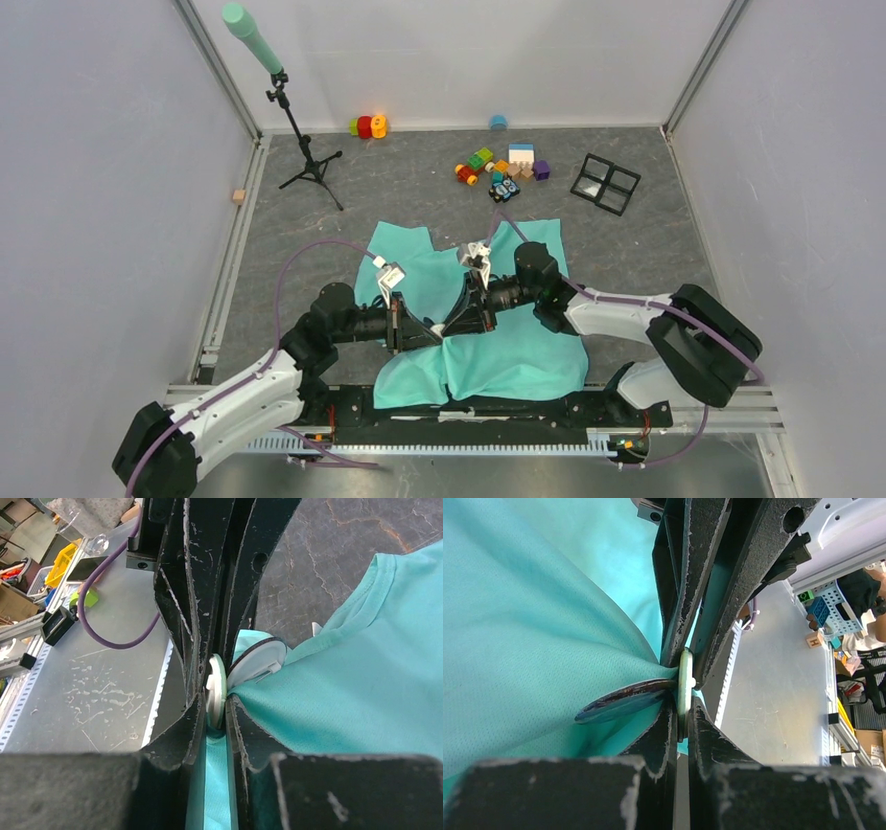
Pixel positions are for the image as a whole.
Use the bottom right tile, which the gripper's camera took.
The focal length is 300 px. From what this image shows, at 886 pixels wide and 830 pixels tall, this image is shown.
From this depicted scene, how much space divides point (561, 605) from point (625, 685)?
3.88 inches

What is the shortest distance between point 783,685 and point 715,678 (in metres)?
0.223

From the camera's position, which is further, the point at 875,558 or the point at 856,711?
the point at 856,711

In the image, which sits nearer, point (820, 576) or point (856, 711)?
point (820, 576)

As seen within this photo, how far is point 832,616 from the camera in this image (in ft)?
2.799

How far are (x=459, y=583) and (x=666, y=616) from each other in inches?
5.79

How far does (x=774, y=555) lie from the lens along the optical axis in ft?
0.383

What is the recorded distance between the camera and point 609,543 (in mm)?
330

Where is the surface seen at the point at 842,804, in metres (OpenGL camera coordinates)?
(0.018, -0.014, -0.029)

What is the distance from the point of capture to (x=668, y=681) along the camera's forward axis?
12.9cm

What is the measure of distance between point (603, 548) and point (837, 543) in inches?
22.93

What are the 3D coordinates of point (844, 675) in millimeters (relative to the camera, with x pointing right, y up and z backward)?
(1942, -131, -3061)

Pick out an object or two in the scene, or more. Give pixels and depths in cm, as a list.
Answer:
- brooch (685, 679): 12.1 cm

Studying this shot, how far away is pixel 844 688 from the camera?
3671mm

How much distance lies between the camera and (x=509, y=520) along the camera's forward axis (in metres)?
0.219

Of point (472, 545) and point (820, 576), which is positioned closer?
point (472, 545)

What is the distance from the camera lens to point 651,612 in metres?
0.333

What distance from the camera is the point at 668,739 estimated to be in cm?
9.1
